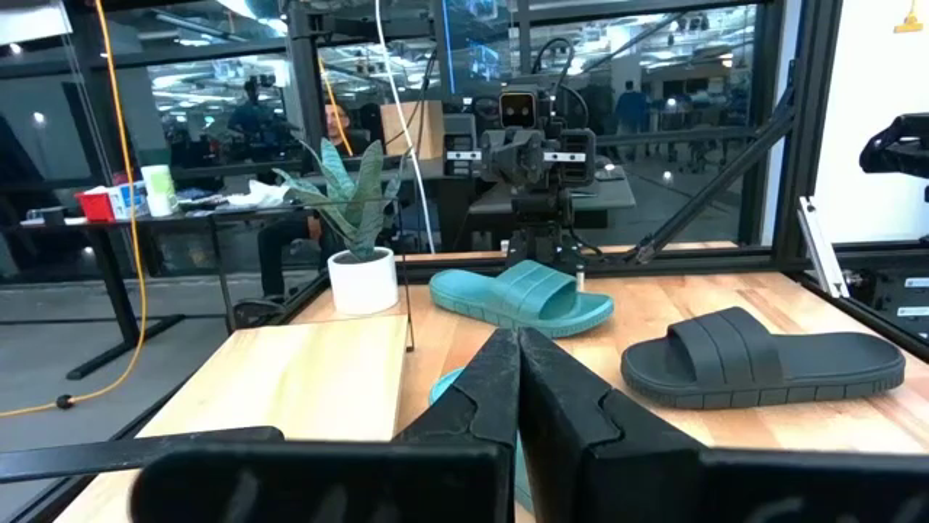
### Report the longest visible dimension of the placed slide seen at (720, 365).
24.4 centimeters

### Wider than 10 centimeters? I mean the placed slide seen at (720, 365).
no

